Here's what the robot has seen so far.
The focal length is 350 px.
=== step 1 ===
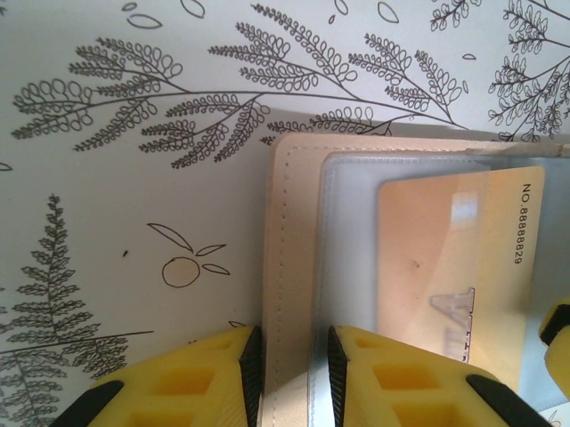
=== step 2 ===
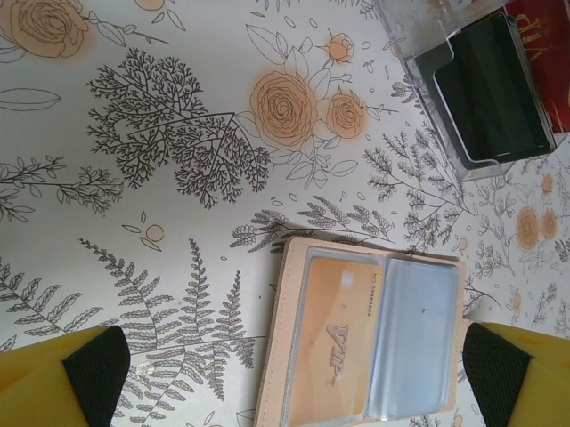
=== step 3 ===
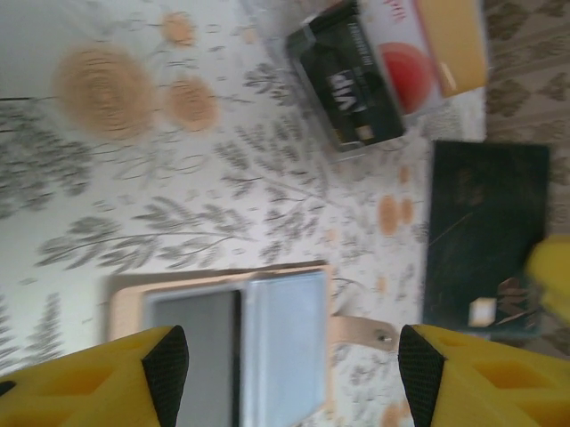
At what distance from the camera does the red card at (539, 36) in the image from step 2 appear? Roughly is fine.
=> 20 cm
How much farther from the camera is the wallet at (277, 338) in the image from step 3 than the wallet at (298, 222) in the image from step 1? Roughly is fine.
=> 13 cm
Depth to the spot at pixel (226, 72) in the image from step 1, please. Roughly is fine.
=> 8 cm
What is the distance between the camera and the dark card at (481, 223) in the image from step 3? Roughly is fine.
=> 15 cm
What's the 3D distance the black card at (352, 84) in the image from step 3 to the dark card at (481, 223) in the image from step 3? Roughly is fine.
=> 12 cm
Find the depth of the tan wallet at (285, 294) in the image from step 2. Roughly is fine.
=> 17 cm
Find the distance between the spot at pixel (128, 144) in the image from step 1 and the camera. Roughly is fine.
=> 7 cm
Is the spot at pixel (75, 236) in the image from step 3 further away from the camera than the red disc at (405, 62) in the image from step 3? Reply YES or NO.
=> NO
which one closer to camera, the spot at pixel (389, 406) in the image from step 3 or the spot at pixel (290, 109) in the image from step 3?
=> The spot at pixel (290, 109) in the image from step 3
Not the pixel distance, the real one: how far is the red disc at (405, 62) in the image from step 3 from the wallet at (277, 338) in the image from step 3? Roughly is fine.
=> 19 cm
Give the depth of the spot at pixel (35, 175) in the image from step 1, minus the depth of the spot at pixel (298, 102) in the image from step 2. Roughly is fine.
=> -12 cm
